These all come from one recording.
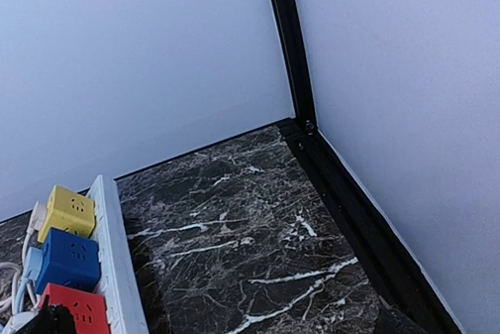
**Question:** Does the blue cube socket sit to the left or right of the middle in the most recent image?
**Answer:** left

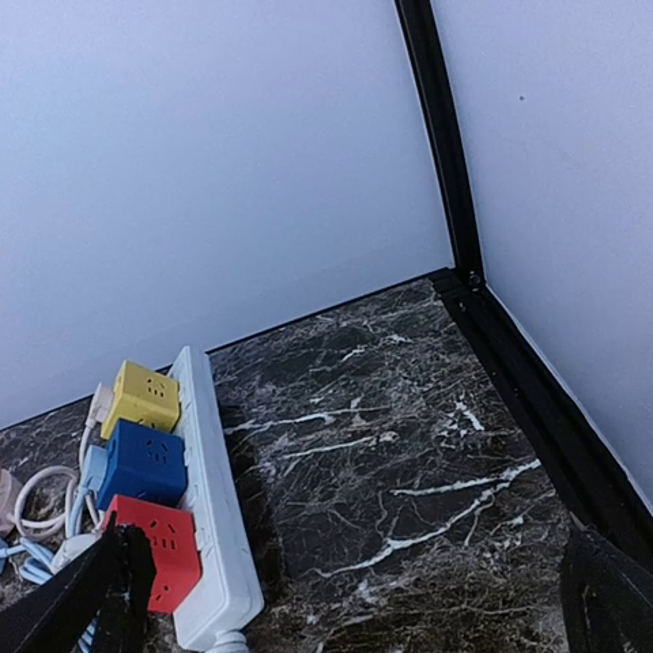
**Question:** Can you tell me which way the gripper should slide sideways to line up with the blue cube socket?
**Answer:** left

